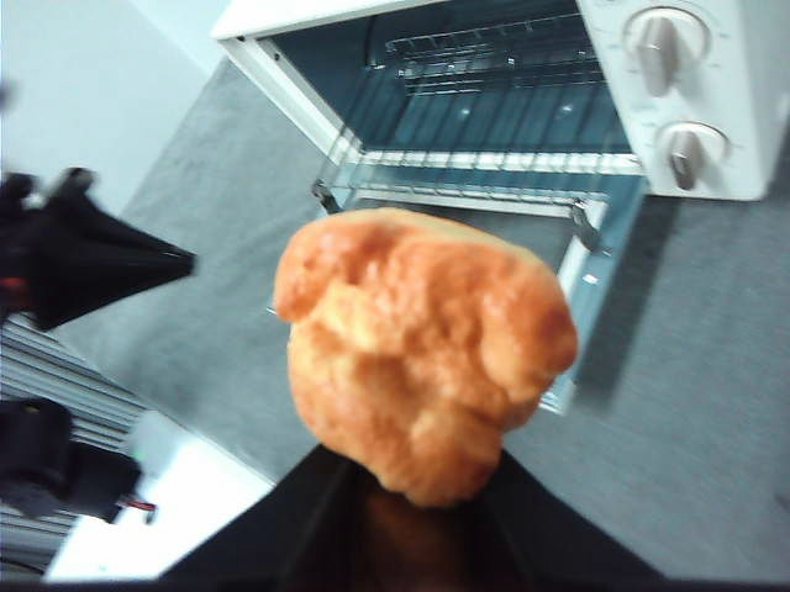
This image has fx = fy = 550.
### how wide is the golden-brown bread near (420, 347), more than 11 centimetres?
no

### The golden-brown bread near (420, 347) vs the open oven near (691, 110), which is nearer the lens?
the golden-brown bread

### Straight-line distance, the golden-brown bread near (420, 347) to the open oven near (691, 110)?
roughly 0.267 metres

